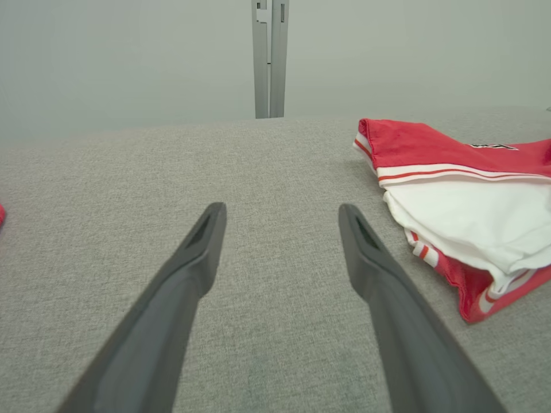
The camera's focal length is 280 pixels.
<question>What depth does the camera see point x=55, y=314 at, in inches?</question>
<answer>6.8 inches.</answer>
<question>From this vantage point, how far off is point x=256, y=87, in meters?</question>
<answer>0.688 meters.</answer>
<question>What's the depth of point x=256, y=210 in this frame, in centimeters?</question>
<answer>24.4 centimeters.</answer>
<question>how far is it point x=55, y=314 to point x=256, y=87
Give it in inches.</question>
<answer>25.2 inches.</answer>
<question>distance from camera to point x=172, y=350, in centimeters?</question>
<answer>6.4 centimeters.</answer>
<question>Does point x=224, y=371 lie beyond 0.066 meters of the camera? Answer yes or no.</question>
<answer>Yes.</answer>
